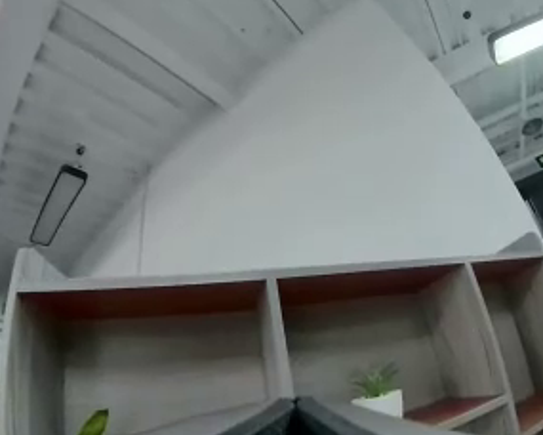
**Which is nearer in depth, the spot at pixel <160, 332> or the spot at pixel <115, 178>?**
spot at pixel <160, 332>

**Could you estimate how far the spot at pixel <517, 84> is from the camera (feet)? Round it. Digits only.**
6

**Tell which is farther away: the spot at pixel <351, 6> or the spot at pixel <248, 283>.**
spot at pixel <351, 6>

